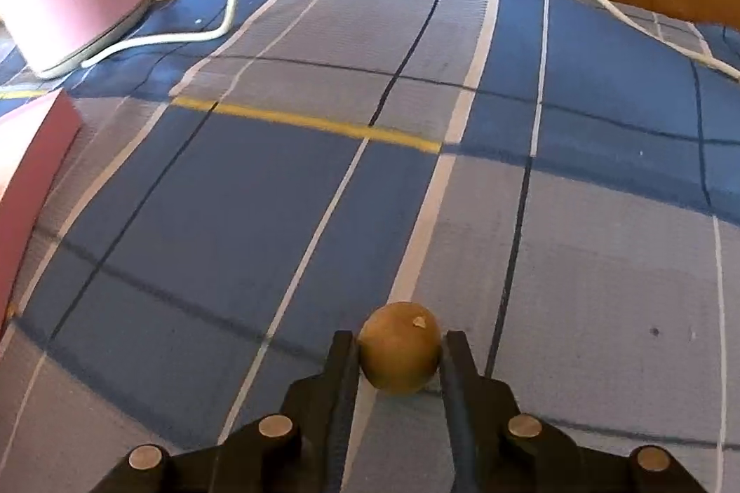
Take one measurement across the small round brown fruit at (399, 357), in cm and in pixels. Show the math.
Real size ≈ 2.6 cm
Edge pixels: (399, 302), (399, 393)
Apparent size = 393 − 302 = 91 px
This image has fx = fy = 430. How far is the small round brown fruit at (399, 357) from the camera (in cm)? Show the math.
Distance = focal length × real size / apparent size = 430 × 2.6 / 91 = 12.3 cm
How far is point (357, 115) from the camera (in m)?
0.21
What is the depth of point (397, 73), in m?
0.23
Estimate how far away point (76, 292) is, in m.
0.15
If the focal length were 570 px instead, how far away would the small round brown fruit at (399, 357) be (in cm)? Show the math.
Distance = focal length × real size / apparent size = 570 × 2.6 / 91 = 16.3 cm
